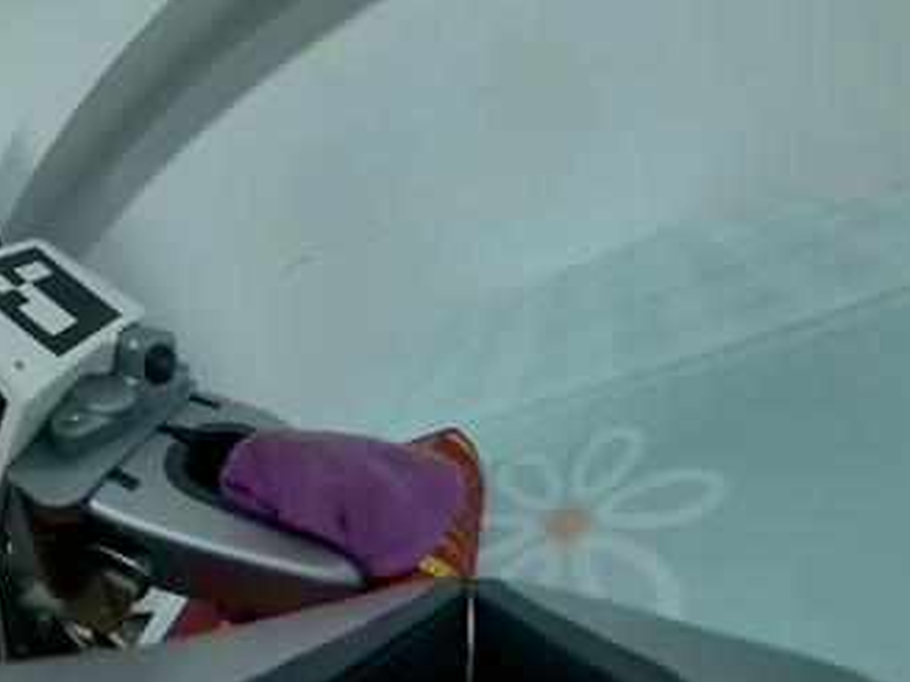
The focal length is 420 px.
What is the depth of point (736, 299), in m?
0.342
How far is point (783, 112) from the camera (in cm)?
58.2
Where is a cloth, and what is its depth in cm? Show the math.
Position in the image: (377, 499)
Endpoints: (252, 435), (440, 533)
Apparent size = √((440 − 252)² + (533 − 435)²) = 212 px
Physical size ≈ 8.0 cm
Depth = focal length × physical size / apparent size = 420 × 8.0 / 212 = 15.8 cm
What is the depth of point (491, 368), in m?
0.472
